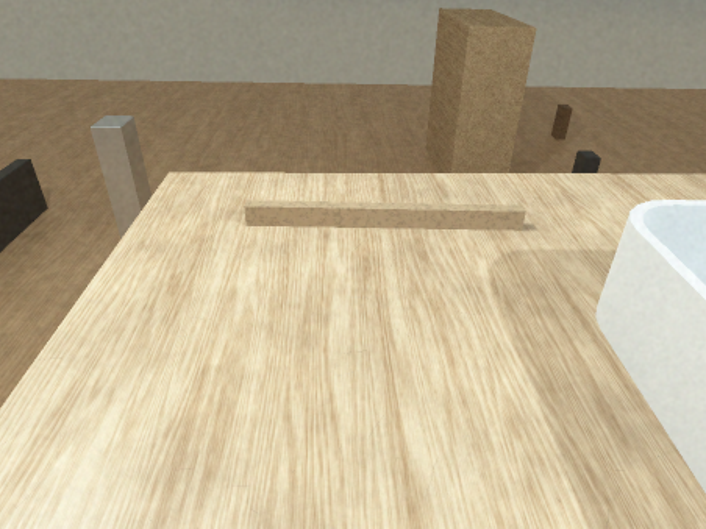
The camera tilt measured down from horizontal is 34 deg.
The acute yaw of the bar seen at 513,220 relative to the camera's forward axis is 90 deg.
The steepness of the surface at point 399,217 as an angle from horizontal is 88 deg.
